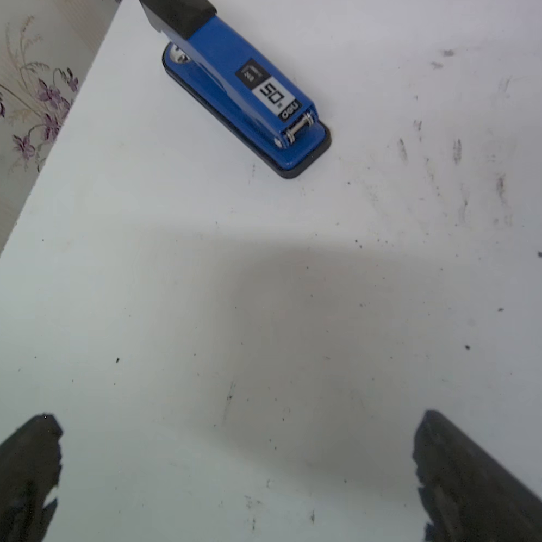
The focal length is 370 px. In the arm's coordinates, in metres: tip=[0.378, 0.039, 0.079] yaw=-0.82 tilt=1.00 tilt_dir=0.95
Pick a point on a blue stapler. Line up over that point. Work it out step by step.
Blue stapler: pixel (236, 76)
Spot straight below the gripper: (288, 431)
Gap right in the image: about -0.009 m
Gap up in the image: about 0.157 m
Image right, in the arm's axes = (cos(yaw), sin(yaw)) = (cos(-0.82), sin(-0.82)) = (0.682, -0.731)
Image up, in the arm's axes = (-sin(yaw), cos(yaw)) = (0.731, 0.682)
Move = gap right * image right + gap up * image up = -0.009 * (0.682, -0.731) + 0.157 * (0.731, 0.682) = (0.109, 0.114) m
Target = tip + move = (0.378, 0.039) + (0.109, 0.114) = (0.487, 0.153) m
Distance to move = sqrt(0.109^2 + 0.114^2) = 0.158 m
Lined up before the move (within 0.02 m)? 0.158 >= 0.02, so no
